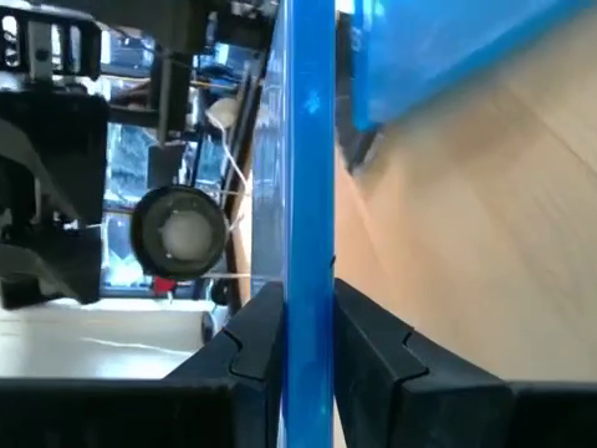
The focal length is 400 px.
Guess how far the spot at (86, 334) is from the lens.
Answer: I'd say 440.9 centimetres.
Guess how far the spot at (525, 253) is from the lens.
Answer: I'd say 19.4 centimetres.
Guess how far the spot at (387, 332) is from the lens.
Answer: I'd say 7.4 centimetres.
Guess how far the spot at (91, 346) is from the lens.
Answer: I'd say 433.9 centimetres.
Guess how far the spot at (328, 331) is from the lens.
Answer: I'd say 8.8 centimetres.
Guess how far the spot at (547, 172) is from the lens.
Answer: I'd say 18.6 centimetres.
